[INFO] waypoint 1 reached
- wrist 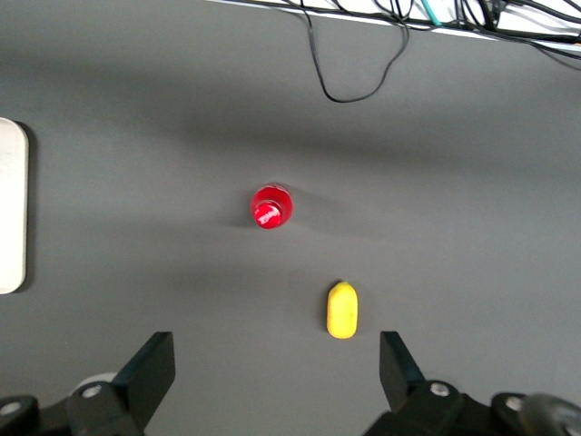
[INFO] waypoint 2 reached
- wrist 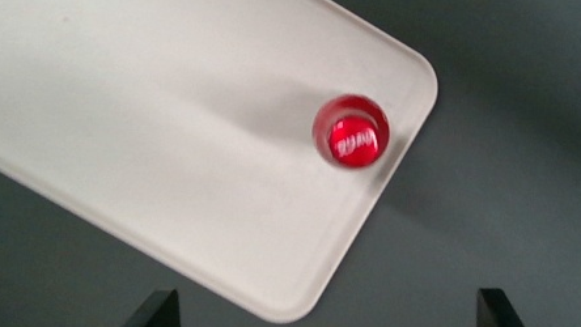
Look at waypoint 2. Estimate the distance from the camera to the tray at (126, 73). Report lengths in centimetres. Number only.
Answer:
43
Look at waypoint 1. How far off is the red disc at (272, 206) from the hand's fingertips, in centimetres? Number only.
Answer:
21
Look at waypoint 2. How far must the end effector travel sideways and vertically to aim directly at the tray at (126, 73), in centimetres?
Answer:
19 to the left and 6 up
